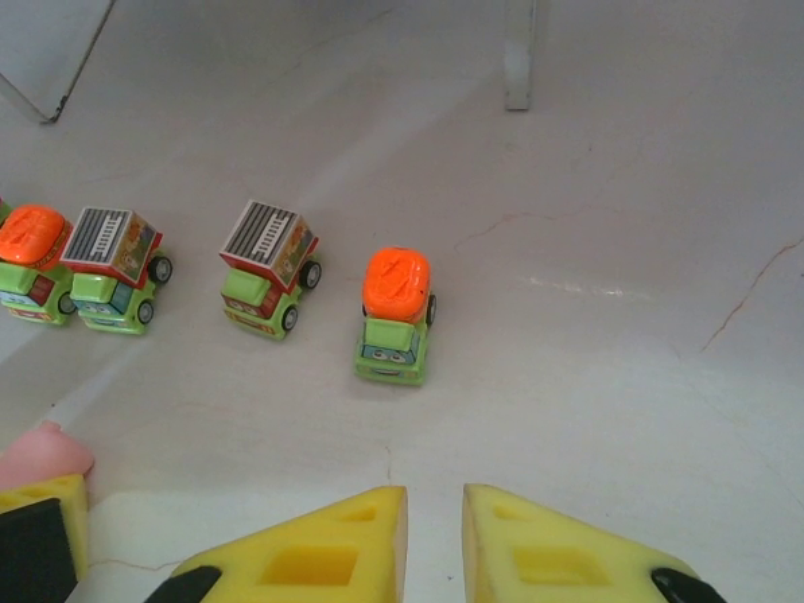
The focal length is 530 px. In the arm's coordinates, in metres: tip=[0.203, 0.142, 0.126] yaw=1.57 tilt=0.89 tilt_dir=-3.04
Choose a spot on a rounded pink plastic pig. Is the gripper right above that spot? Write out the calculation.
Rounded pink plastic pig: at (43, 454)
Where the gripper would land: (470, 535)
Offset right in the picture ≈ -0.179 m
Offset up in the picture ≈ 0.030 m
Picture right, in the arm's axes = (cos(yaw), sin(yaw)) = (cos(1.57), sin(1.57)) = (0.001, 1.000)
Picture up, in the arm's axes = (-sin(yaw), cos(yaw)) = (-1.000, 0.001)
Move = offset right * picture right + offset up * picture up = -0.179 * (0.001, 1.000) + 0.030 * (-1.000, 0.001) = (-0.030, -0.179) m
Goal = tip + move = (0.203, 0.142) + (-0.030, -0.179) = (0.173, -0.037) m
Distance to move = sqrt((-0.030)^2 + (-0.179)^2) = 0.181 m
Lined up (within 0.02 m)? 0.181 >= 0.02, so no
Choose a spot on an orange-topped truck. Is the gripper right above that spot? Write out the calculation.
Orange-topped truck: at (399, 303)
Where the gripper would land: (470, 535)
Offset right in the picture ≈ -0.024 m
Offset up in the picture ≈ 0.081 m
Picture right, in the arm's axes = (cos(yaw), sin(yaw)) = (cos(1.57), sin(1.57)) = (0.001, 1.000)
Picture up, in the arm's axes = (-sin(yaw), cos(yaw)) = (-1.000, 0.001)
Move = offset right * picture right + offset up * picture up = -0.024 * (0.001, 1.000) + 0.081 * (-1.000, 0.001) = (-0.081, -0.024) m
Goal = tip + move = (0.203, 0.142) + (-0.081, -0.024) = (0.122, 0.118) m
Distance to move = sqrt((-0.081)^2 + (-0.024)^2) = 0.084 m
Lined up (within 0.02 m)? 0.084 >= 0.02, so no
